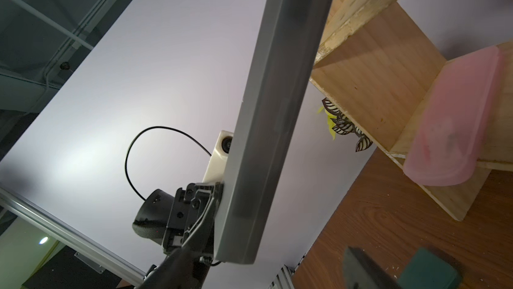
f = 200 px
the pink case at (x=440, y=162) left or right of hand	Right.
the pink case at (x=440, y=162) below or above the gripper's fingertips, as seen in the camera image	Above.
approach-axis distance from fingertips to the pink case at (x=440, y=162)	15.2 cm.
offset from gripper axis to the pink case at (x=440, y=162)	Right by 21.7 cm, down by 4.3 cm.
